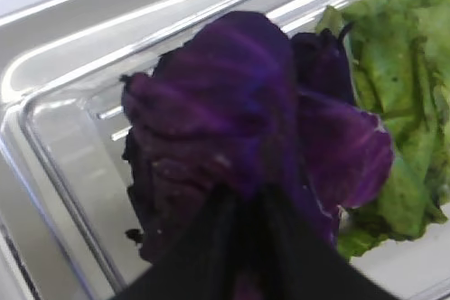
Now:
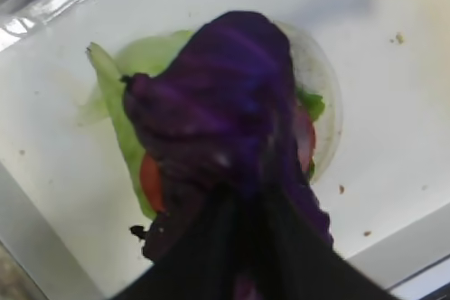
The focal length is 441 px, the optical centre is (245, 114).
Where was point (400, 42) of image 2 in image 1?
out of view
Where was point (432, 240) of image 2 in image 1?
out of view
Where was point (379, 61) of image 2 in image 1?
out of view
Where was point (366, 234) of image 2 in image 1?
out of view
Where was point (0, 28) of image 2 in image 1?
out of view
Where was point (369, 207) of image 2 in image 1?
out of view
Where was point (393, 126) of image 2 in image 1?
out of view
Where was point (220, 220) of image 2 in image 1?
on the gripper
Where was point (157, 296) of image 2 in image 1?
on the gripper
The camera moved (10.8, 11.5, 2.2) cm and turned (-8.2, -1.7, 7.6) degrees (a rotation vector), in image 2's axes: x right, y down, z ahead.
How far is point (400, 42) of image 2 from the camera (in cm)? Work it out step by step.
In image 1: out of view, so can't triangulate
Estimated depth ≈ 22.2 cm
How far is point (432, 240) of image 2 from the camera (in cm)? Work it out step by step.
In image 1: out of view, so can't triangulate
Estimated depth ≈ 23.5 cm
